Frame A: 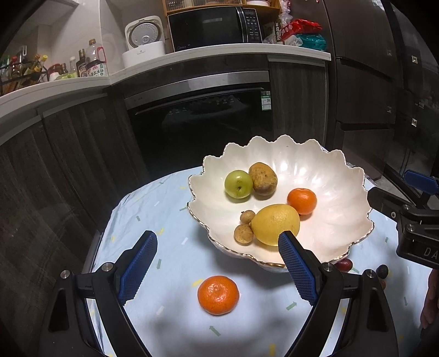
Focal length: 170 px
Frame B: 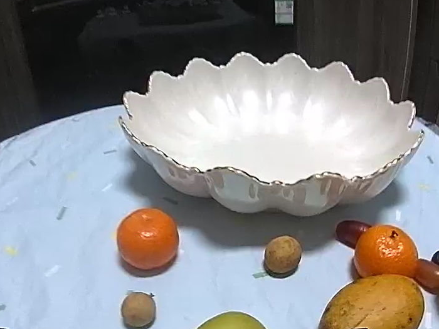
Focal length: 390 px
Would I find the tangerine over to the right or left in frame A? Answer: right
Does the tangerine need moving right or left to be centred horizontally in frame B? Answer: right
